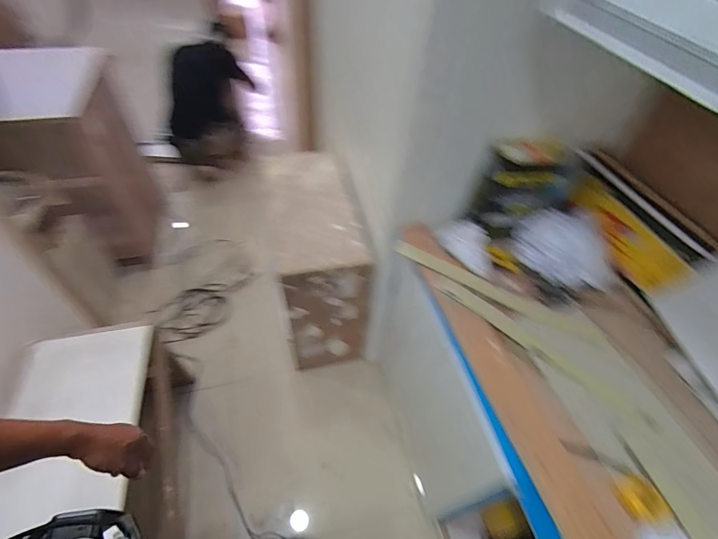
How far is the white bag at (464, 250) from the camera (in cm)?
93.5
